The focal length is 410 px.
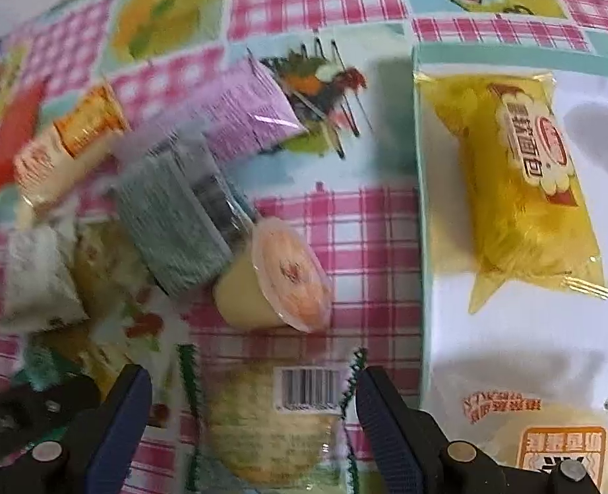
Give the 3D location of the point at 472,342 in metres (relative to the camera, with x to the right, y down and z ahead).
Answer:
(0.069, 0.038, 0.152)

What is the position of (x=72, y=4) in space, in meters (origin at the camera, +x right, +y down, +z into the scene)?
(-0.233, -0.263, 0.323)

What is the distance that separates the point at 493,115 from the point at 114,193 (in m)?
0.16

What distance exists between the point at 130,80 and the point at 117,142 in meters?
0.09

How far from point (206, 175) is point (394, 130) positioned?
0.322ft

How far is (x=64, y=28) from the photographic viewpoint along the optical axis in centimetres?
31.4

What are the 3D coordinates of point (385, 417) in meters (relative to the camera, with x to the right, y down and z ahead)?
(0.021, 0.040, 0.091)

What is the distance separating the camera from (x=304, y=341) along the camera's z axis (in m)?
0.17

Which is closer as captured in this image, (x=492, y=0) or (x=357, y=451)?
(x=357, y=451)

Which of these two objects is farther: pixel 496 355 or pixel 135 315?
pixel 135 315

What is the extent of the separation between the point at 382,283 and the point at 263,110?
98 millimetres

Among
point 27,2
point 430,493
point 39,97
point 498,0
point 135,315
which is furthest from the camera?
point 27,2

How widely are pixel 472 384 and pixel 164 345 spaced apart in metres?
0.14

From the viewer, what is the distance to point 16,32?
0.35 meters

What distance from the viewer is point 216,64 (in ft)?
0.79

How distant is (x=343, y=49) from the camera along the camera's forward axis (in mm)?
224

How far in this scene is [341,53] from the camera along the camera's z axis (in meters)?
0.22

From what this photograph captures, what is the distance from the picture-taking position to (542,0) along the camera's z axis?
20.9 cm

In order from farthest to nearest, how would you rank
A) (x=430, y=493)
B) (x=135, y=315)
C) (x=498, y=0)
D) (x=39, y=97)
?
(x=39, y=97) > (x=498, y=0) > (x=135, y=315) > (x=430, y=493)

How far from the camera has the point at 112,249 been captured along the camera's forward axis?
0.21m

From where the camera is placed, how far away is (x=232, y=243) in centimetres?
16.8

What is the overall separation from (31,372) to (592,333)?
11.57 inches

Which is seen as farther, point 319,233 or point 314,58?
point 314,58
